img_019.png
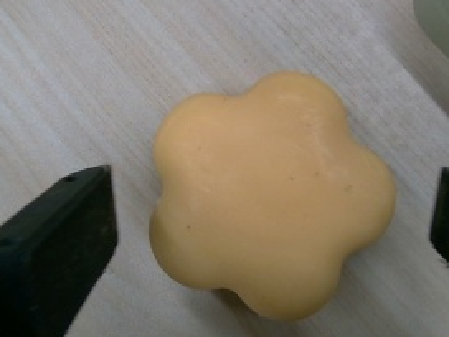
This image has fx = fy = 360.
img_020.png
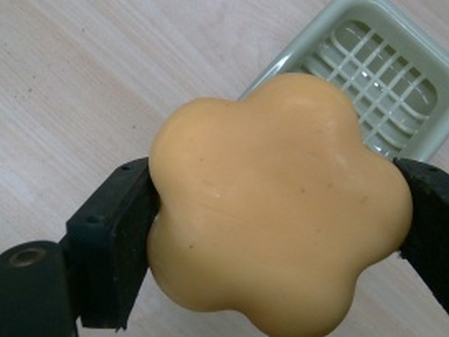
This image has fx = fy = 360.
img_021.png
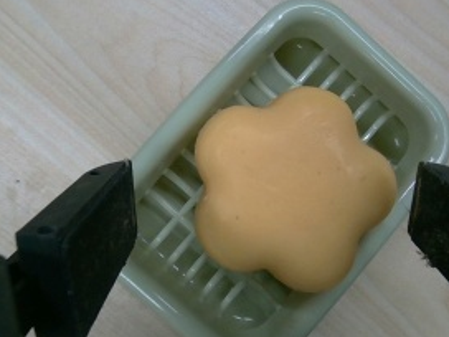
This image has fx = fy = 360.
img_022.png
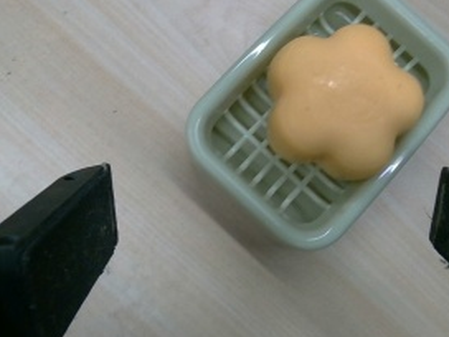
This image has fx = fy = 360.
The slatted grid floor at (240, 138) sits 17.4 centimeters from the camera.
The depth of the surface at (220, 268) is 18.1 centimeters.
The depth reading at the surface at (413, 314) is 18.0 centimeters.
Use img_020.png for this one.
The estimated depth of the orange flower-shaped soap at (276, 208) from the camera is 7.6 centimeters.
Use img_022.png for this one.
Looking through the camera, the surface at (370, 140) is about 13.7 centimeters away.
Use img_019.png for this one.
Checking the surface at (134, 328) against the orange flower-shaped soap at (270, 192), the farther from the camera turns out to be the surface at (134, 328).
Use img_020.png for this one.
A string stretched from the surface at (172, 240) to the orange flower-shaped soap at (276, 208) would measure 2.3 centimeters.
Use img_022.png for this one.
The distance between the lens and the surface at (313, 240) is 15.2 centimeters.
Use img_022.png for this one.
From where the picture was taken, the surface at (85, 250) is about 7.8 centimeters away.
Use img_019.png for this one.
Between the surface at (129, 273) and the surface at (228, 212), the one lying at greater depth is the surface at (129, 273).
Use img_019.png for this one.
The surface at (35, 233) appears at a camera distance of 6.3 centimeters.
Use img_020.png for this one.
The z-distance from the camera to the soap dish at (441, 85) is 17.5 centimeters.
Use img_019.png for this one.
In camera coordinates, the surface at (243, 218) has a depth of 8.8 centimeters.
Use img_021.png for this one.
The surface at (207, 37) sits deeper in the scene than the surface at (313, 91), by 4.7 centimeters.
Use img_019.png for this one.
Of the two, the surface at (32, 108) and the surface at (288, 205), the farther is the surface at (32, 108).
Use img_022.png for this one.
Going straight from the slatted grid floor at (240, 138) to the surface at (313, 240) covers 5.9 centimeters.
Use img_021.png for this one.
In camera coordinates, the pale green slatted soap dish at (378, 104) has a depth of 13.9 centimeters.
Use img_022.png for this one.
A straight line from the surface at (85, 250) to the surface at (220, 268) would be 11.1 centimeters long.
